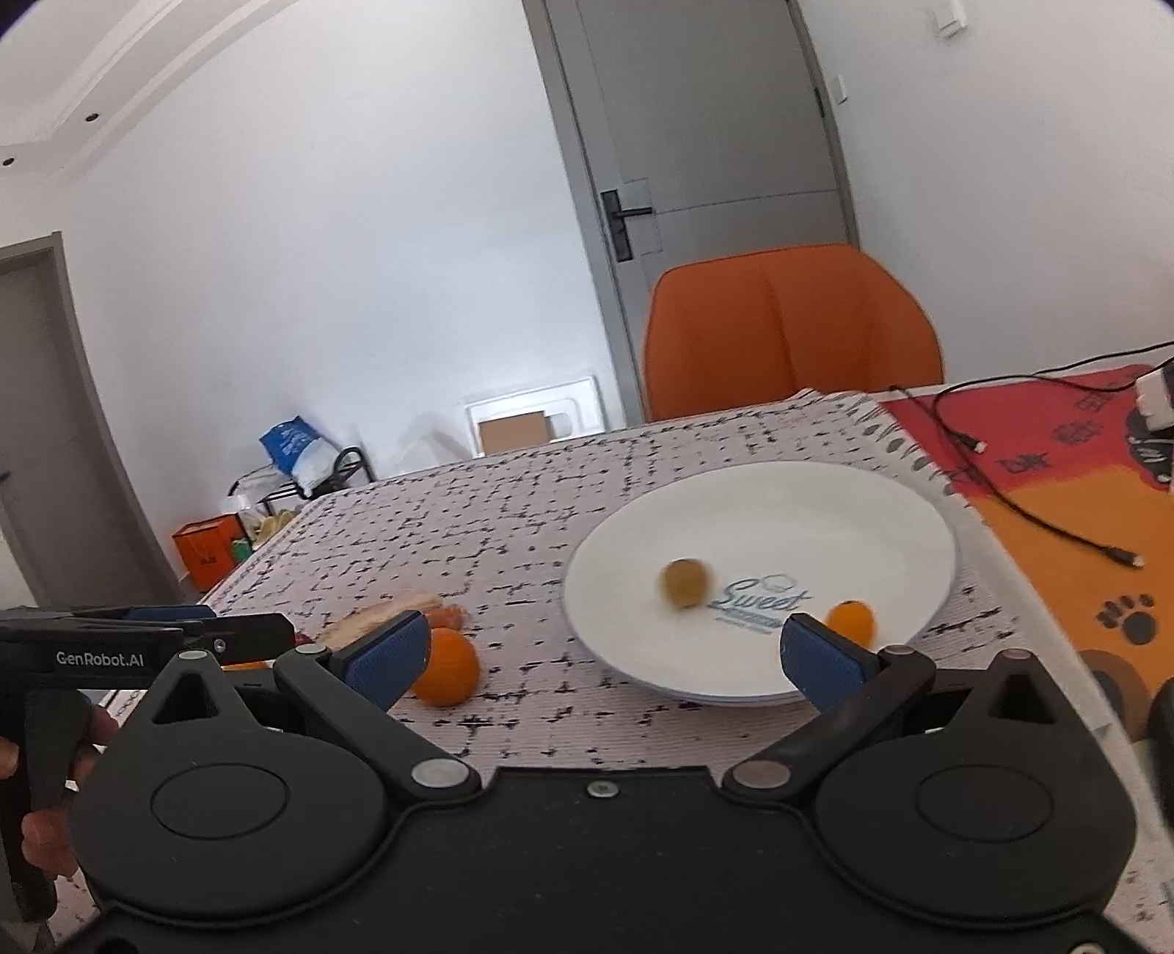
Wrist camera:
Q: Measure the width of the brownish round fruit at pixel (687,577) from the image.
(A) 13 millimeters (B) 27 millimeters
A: B
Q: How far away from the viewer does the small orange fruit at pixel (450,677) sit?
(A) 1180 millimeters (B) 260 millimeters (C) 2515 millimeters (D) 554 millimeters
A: B
